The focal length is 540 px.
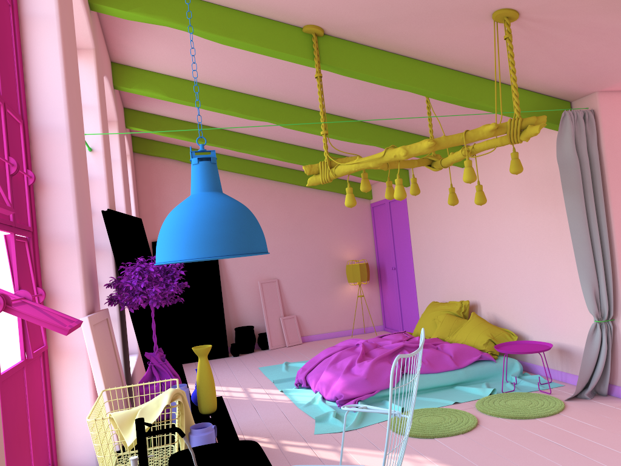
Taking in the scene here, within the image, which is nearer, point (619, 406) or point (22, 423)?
point (22, 423)

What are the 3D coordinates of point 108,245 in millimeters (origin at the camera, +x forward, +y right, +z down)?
(4490, -1688, 52)

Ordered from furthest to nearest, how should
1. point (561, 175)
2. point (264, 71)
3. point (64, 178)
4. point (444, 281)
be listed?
point (444, 281)
point (264, 71)
point (561, 175)
point (64, 178)

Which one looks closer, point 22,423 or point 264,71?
point 22,423

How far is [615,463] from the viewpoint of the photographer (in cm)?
376

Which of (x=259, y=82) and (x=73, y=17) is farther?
(x=259, y=82)

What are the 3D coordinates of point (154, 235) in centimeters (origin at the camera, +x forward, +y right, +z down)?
(980, -285, -7)

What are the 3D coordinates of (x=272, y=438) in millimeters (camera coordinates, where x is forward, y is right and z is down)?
(5013, -353, 1861)

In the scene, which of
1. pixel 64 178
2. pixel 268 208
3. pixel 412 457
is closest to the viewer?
pixel 64 178

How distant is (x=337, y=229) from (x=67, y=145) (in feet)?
26.6

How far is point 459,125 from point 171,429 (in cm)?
570

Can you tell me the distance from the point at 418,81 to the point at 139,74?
3314 millimetres

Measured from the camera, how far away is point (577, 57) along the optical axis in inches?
178

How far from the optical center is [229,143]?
836 cm

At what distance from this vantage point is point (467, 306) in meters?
7.39

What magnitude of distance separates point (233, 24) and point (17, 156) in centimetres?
259

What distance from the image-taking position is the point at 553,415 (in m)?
4.87

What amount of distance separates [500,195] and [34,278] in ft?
18.3

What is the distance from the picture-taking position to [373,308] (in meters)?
10.8

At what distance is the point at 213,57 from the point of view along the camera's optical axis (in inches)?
223

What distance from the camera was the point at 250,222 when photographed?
7.85 ft

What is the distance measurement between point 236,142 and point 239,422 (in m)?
4.42

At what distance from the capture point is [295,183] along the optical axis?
34.1ft
